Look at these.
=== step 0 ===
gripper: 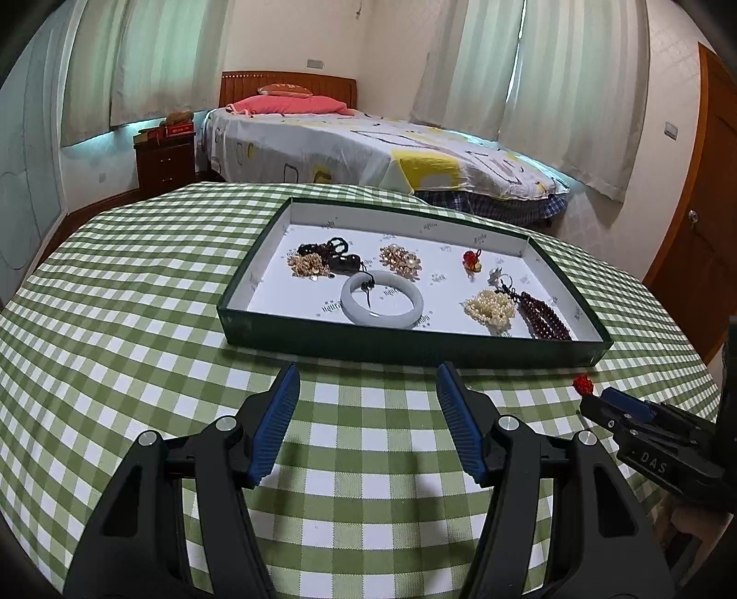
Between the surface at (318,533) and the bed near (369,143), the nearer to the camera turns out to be the surface at (318,533).
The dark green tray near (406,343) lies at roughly eighteen centimetres from the camera.
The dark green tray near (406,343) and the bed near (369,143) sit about fifty-three centimetres from each other.
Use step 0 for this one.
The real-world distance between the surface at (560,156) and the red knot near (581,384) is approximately one hundred sixty-three centimetres.
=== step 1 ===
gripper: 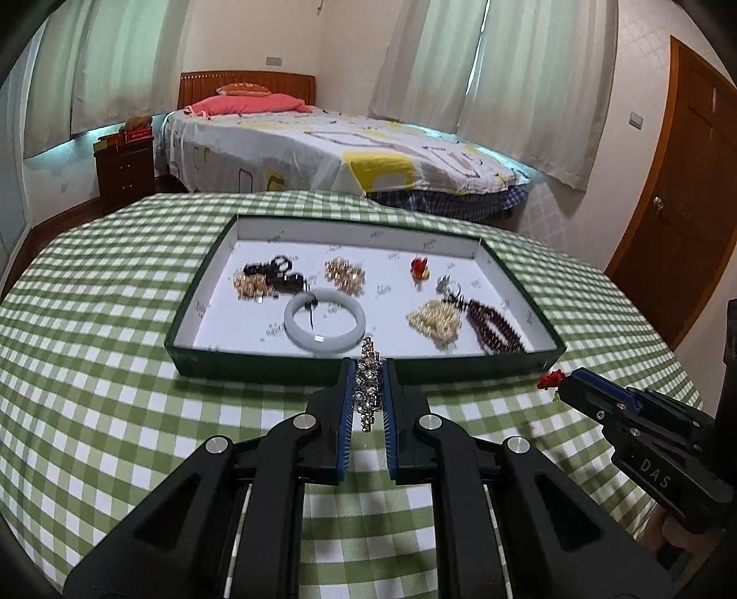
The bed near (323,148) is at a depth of fifty-four centimetres.
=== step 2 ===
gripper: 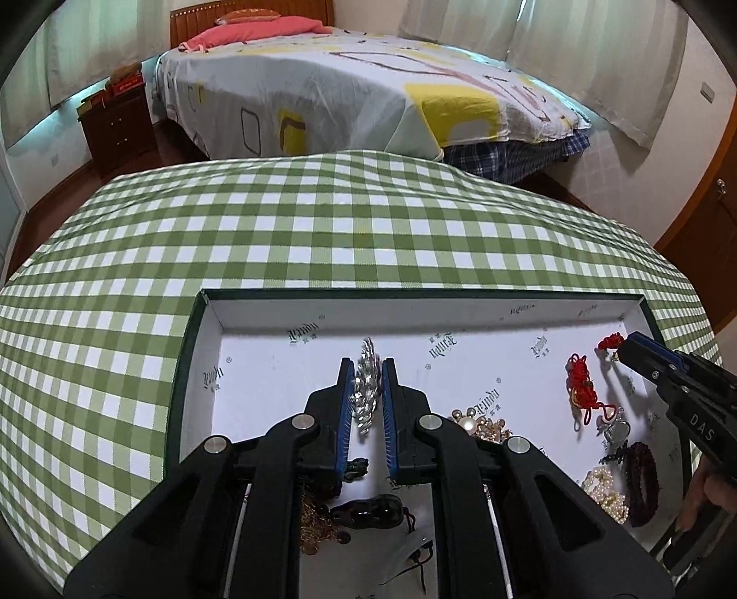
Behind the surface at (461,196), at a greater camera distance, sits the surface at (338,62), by six centimetres.
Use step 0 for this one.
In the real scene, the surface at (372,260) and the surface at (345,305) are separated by nine centimetres, point to point.
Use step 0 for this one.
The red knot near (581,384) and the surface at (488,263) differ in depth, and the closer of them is the red knot near (581,384).
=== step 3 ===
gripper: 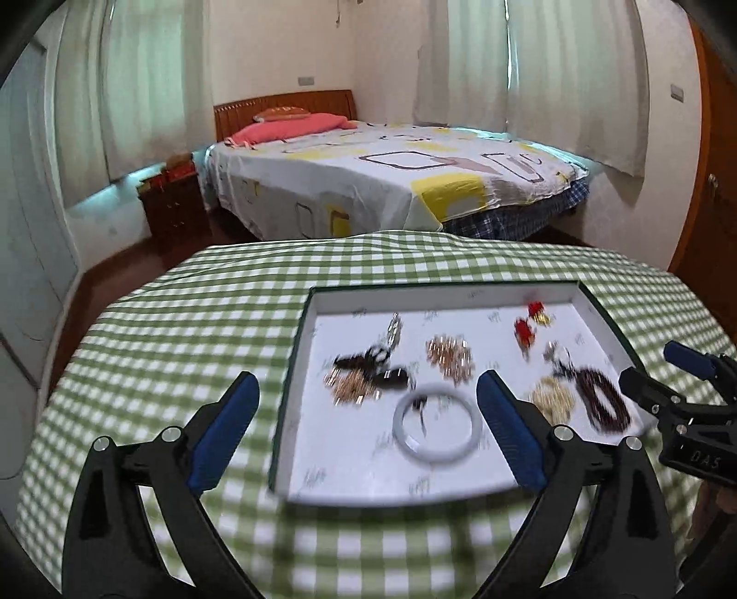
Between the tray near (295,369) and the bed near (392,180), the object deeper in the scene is the bed.
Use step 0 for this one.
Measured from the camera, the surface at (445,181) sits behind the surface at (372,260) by thirty-two centimetres.
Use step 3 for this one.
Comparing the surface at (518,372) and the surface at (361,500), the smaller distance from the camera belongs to the surface at (361,500).
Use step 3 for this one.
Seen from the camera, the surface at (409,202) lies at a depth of forty-eight centimetres.
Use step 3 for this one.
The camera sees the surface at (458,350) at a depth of twenty-six centimetres.
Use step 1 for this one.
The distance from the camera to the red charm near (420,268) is thirty-two centimetres.
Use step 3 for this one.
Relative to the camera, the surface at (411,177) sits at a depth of fifty-three centimetres.
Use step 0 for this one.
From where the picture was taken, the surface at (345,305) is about twenty-two centimetres away.
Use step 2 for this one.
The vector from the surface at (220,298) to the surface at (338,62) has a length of forty-one centimetres.
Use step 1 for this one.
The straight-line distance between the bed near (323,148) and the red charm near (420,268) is forty centimetres.
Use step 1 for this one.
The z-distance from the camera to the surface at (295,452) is six centimetres.
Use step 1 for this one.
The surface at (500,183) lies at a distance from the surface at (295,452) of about one hundred forty-two centimetres.
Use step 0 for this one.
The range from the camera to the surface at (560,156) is one hundred twenty-one centimetres.
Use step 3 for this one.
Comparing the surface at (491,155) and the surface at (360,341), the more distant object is the surface at (491,155).
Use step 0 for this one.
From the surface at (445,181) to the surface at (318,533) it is sixty-eight centimetres.
